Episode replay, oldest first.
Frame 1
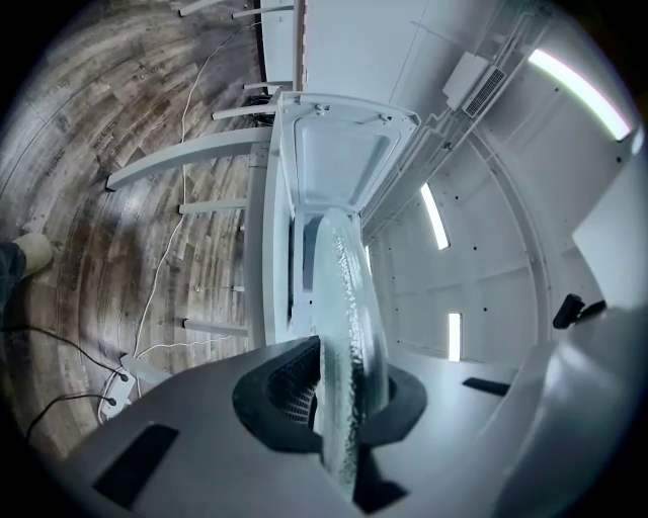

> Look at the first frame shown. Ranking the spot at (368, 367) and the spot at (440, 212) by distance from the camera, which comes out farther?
My answer is the spot at (440, 212).
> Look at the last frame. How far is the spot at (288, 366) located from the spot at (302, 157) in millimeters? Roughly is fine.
Approximately 353 millimeters.
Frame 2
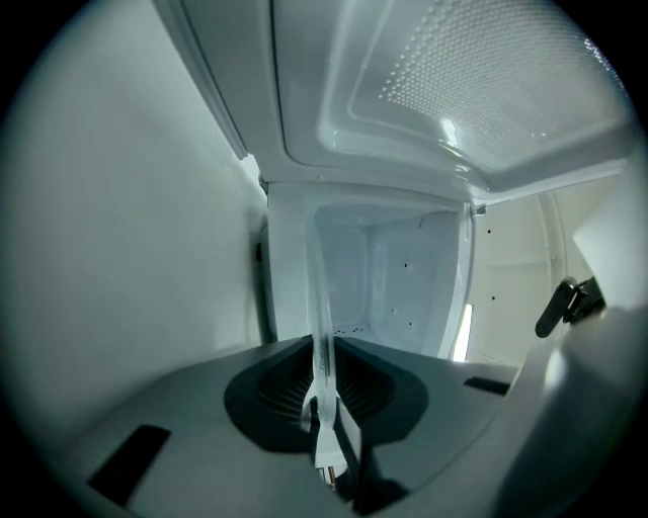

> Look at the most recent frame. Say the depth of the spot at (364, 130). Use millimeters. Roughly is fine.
I'd estimate 59 millimeters.
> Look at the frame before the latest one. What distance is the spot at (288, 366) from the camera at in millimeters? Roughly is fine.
About 72 millimeters from the camera.
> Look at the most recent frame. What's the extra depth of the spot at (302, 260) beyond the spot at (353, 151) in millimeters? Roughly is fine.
By about 44 millimeters.
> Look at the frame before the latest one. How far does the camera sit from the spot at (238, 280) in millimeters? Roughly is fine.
The spot at (238, 280) sits about 1546 millimeters away.
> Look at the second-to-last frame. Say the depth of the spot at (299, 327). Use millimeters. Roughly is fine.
It's about 448 millimeters away.
